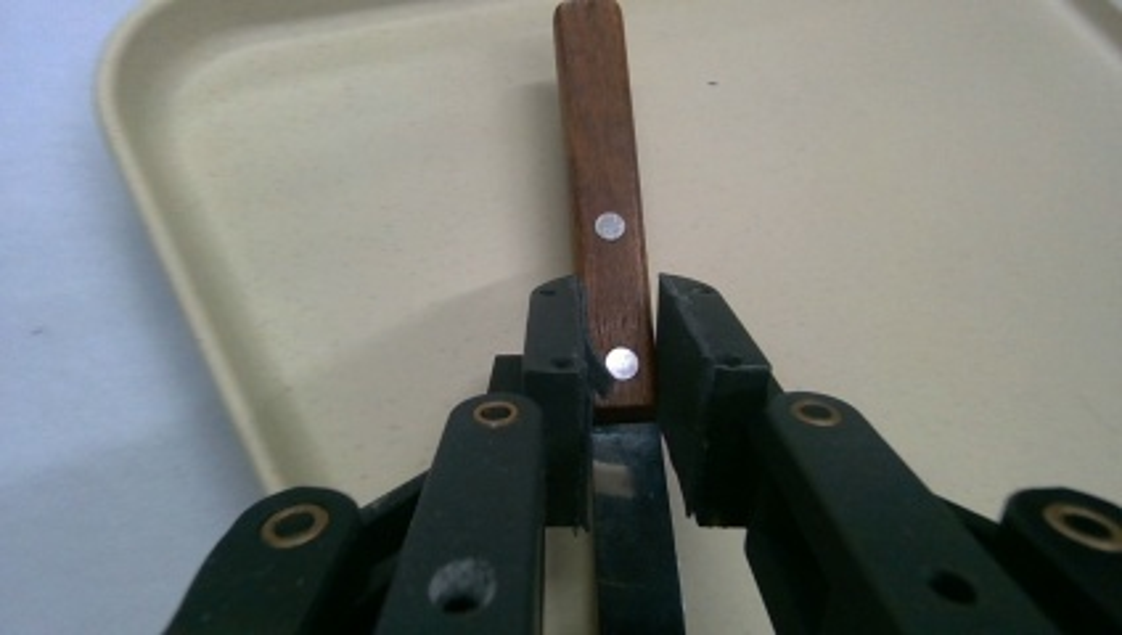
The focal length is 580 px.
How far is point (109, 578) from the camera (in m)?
0.085
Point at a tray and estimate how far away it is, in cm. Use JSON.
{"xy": [882, 138], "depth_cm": 18.3}
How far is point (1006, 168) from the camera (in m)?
0.198
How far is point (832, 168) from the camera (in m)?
0.170
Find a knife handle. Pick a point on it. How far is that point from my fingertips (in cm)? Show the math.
Where the fingertips would meet: at (612, 328), depth ≈ 11.2 cm
Knife handle: at (594, 85), depth ≈ 10.4 cm
Forward = object depth - fingertip depth = 10.4 - 11.2 = -0.8 cm
Right of the fingertips ≈ -0.4 cm
Down from the fingertips ≈ -4.4 cm
Straight-line distance = √(forward² + right² + down²) = √((-0.8)² + (-0.4)² + (-4.4)²) = 4.5 cm
